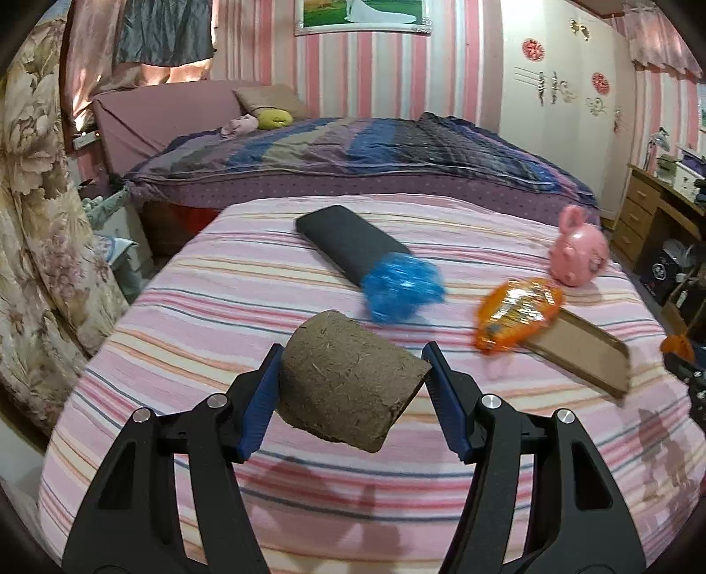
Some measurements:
the crumpled blue plastic wad at (x=403, y=287) → the orange snack wrapper at (x=516, y=312) length - 108 millimetres
depth at the crumpled blue plastic wad at (x=403, y=287) - 210 millimetres
the black phone-like slab at (x=343, y=241) camera depth - 312 millimetres
camera range to point (x=374, y=459) - 140 millimetres
the pink striped cloth at (x=185, y=334) depth - 213 millimetres
spatial distance the black phone-like slab at (x=343, y=241) to the pink striped cloth at (x=185, y=334) - 198 millimetres
depth of point (x=433, y=270) - 226 millimetres
the bed at (x=354, y=150) depth estimate - 842 millimetres
